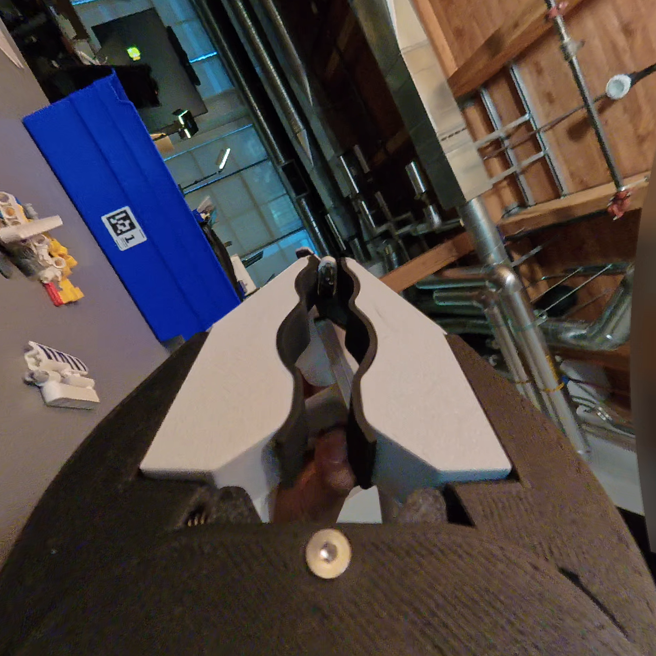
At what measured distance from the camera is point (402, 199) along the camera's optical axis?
171.18 inches

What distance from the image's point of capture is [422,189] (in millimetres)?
3064

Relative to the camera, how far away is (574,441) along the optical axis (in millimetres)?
2863

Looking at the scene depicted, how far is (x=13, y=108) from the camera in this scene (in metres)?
0.36

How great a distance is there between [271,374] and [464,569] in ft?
0.16

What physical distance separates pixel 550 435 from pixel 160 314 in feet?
1.42

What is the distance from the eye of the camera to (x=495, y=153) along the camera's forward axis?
10.278 ft

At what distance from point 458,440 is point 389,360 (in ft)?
0.08

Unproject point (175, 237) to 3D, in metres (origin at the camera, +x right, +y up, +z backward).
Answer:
(-0.169, 0.104, -0.418)

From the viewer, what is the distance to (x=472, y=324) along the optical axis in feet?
11.93

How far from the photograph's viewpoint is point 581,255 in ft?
10.01

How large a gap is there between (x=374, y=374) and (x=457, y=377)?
18 mm

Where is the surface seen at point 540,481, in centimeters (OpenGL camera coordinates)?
(3.6, -2.5, -6.4)

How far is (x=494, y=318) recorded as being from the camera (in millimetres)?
2949

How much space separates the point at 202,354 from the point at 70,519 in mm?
38

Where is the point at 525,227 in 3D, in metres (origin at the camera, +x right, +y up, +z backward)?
(1.587, 0.816, -2.914)

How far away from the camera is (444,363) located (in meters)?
0.09

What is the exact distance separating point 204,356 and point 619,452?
3799mm
